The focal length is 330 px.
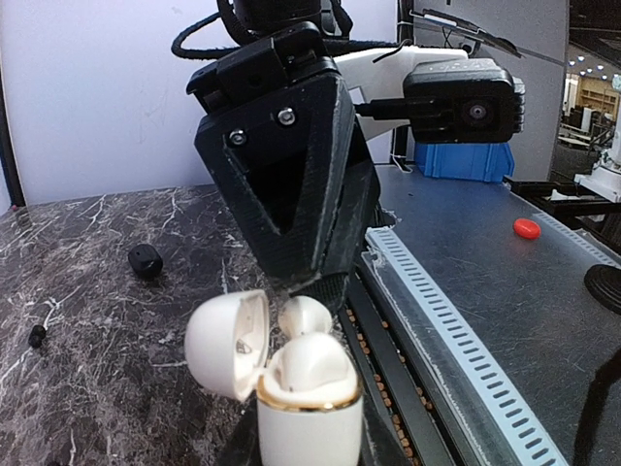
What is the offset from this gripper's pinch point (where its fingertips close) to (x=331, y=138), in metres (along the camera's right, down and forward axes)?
(0.007, -0.087, 0.019)

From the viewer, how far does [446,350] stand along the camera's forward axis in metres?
0.28

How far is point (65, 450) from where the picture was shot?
17.2cm

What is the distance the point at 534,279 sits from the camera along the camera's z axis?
363mm

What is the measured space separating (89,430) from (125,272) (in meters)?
0.23

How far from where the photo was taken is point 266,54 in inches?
4.91

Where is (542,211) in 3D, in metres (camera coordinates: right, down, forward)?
(0.506, -0.049, 0.574)

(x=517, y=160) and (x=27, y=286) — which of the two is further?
(x=517, y=160)

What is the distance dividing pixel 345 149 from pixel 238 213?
44 millimetres

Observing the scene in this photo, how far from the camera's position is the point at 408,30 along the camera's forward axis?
646mm

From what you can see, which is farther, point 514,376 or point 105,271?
point 105,271

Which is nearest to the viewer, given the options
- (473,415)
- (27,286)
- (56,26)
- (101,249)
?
(473,415)

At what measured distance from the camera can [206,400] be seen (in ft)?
0.77

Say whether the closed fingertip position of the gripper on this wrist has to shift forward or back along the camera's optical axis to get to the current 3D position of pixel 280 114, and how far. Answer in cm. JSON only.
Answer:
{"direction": "forward", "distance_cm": 3.1}

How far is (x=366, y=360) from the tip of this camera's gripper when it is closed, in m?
0.20

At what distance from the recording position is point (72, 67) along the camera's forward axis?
57.5 cm

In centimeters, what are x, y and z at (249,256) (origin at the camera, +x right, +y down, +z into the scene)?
(-6.9, 2.9, 43.2)

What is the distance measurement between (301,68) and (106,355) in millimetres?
297

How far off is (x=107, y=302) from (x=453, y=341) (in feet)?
1.23

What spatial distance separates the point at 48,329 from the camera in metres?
0.28

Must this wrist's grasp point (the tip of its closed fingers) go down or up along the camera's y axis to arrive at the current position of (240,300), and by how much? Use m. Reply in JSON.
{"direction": "up", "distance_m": 0.037}

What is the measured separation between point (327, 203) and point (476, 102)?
0.09m

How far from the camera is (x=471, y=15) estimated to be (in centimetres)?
76.6

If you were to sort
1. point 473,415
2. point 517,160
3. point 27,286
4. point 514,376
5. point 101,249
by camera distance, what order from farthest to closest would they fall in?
point 517,160 > point 101,249 > point 27,286 > point 514,376 > point 473,415

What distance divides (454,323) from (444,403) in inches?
3.96

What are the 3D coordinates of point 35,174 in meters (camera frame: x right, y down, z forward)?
(-0.698, -0.157, 0.667)
